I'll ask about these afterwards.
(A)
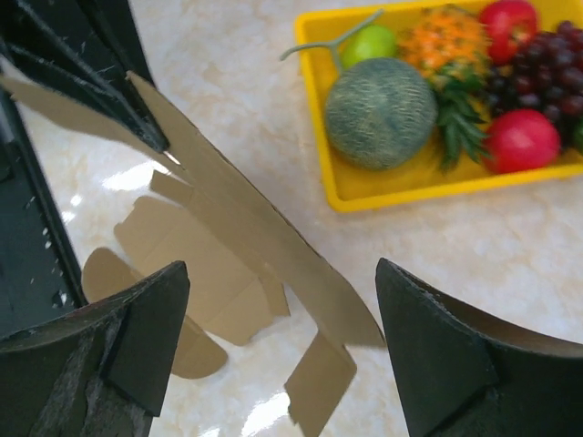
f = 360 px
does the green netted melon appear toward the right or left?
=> right
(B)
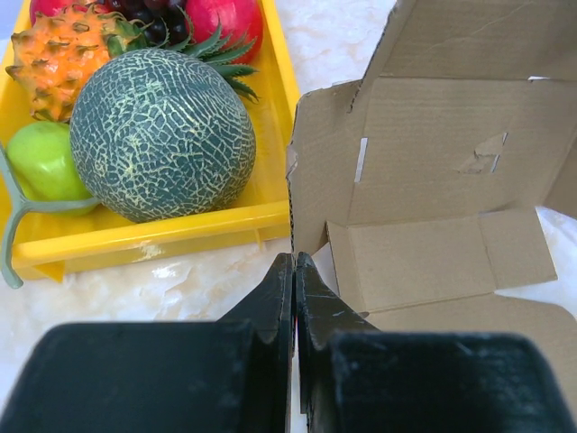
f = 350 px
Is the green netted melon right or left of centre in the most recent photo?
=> left
